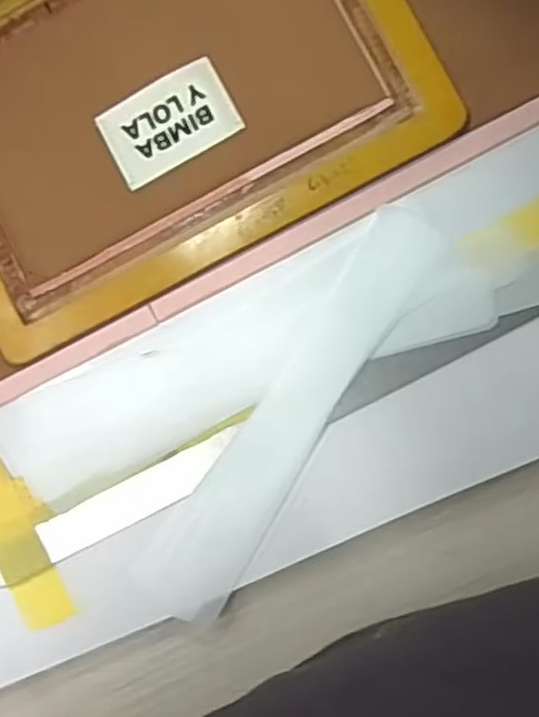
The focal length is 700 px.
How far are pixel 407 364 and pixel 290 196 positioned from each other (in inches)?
3.55

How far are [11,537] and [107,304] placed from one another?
117 millimetres

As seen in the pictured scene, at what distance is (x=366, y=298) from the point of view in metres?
0.310

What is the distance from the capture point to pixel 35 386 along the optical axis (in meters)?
0.313

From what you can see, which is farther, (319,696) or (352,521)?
(352,521)

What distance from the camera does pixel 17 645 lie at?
1.018 ft

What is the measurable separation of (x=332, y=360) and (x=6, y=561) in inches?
6.88

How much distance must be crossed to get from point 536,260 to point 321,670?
0.621 feet

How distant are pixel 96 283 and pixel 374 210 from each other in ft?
0.422

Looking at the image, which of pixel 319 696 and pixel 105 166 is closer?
pixel 319 696

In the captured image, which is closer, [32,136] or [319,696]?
[319,696]

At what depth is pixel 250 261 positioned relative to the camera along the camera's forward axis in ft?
1.026

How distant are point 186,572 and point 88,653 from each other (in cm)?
6.3

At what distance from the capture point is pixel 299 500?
31.2 centimetres

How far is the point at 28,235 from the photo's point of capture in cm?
31.7

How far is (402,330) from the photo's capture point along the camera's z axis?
0.310 meters

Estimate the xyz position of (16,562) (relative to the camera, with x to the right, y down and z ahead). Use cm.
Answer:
(-11.6, 9.4, 31.1)

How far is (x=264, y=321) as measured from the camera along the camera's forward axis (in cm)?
31.2

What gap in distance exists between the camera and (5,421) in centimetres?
31.2

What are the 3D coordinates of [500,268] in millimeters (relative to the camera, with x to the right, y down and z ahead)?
(97, -38, 307)

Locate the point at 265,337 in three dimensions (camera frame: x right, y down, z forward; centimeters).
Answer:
(-0.2, -0.9, 31.2)
